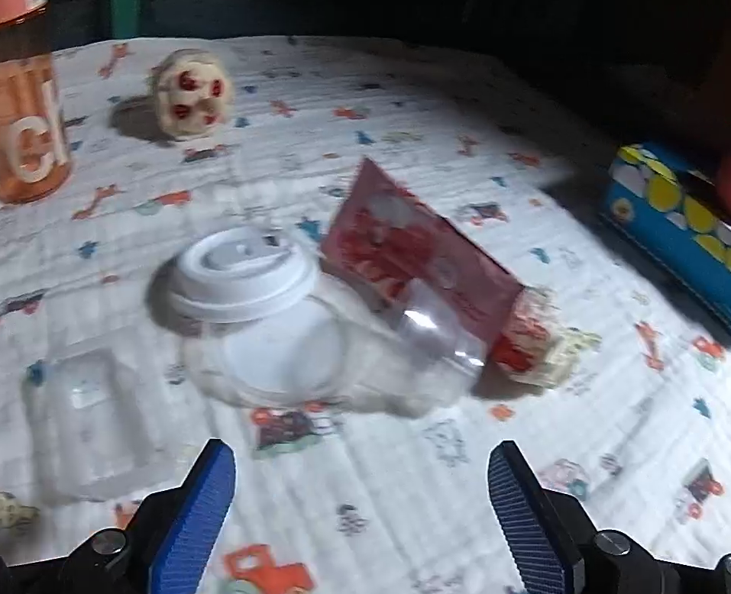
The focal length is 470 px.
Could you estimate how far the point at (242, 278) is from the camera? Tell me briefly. Its depth is about 25.3 centimeters.
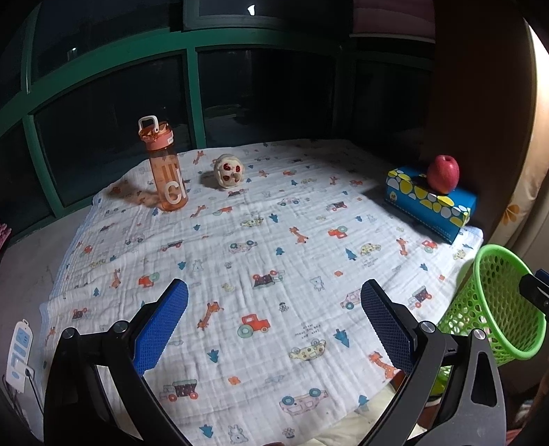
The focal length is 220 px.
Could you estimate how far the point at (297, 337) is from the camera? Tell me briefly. Its depth is about 25.6 centimeters.
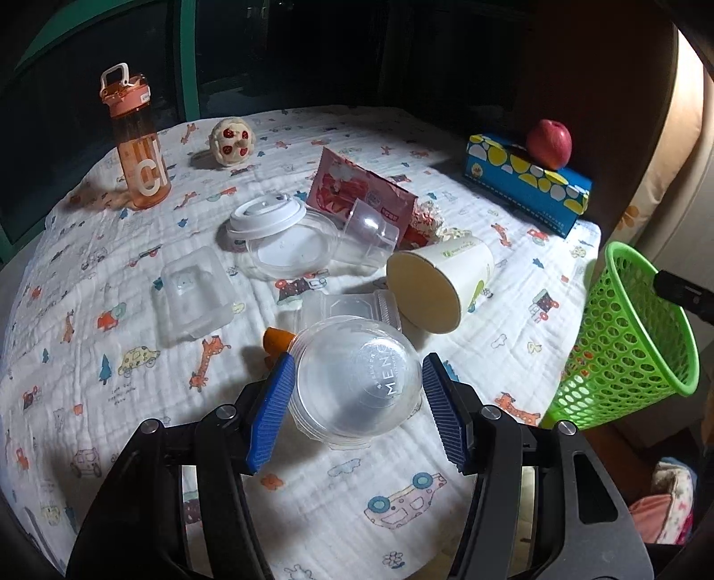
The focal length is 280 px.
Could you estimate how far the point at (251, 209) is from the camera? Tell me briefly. Its depth is about 28.1 centimeters.
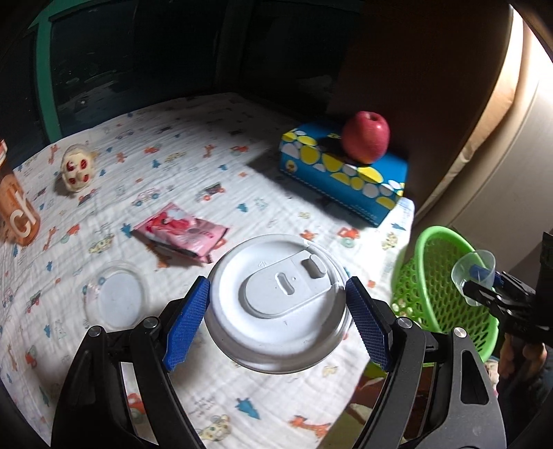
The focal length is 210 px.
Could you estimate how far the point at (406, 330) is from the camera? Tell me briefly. Its depth is about 6.5 centimeters.
